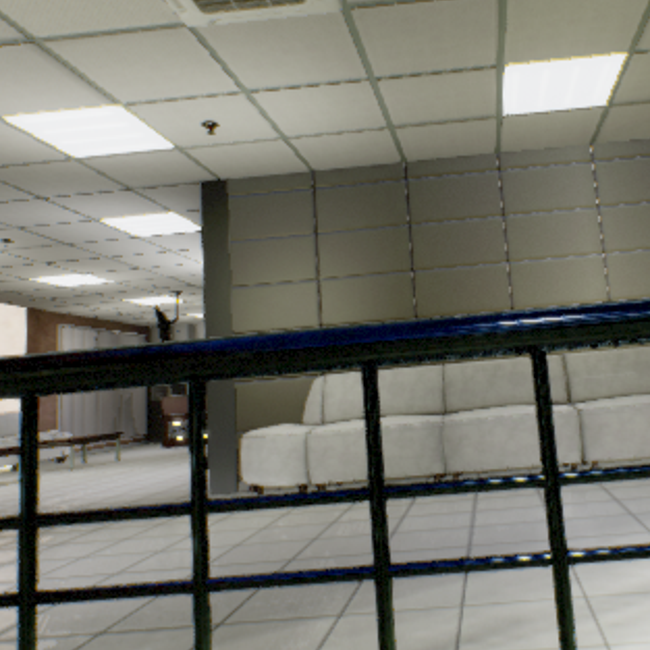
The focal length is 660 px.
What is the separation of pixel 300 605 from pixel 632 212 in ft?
17.2

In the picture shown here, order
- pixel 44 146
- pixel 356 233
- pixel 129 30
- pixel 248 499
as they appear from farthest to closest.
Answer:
pixel 356 233 → pixel 44 146 → pixel 129 30 → pixel 248 499

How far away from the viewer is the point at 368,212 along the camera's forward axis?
23.2 feet

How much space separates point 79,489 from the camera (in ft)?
30.5

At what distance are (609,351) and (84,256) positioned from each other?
806 centimetres

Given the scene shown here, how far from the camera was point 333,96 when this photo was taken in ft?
17.8

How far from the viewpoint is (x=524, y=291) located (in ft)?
21.6

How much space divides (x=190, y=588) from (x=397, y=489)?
315 millimetres

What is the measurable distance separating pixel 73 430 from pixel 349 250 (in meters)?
11.8

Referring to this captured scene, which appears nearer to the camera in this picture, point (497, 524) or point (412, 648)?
point (412, 648)

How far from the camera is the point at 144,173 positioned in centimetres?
723

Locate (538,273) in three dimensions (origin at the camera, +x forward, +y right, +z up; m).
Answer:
(6.58, 2.24, 0.54)

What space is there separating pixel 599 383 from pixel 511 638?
171 inches

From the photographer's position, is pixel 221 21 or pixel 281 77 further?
pixel 281 77

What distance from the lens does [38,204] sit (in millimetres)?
8237

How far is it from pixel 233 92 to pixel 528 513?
152 inches

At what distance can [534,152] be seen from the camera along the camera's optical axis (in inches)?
263

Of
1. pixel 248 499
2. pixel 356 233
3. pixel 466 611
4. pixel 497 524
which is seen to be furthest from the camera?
pixel 356 233

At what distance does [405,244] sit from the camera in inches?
274

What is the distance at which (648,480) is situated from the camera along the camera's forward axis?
16.4 feet

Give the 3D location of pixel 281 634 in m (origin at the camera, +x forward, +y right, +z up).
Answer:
(2.72, -0.13, -1.18)

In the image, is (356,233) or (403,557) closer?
(403,557)

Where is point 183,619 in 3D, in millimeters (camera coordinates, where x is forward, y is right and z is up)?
(3096, -555, -1243)
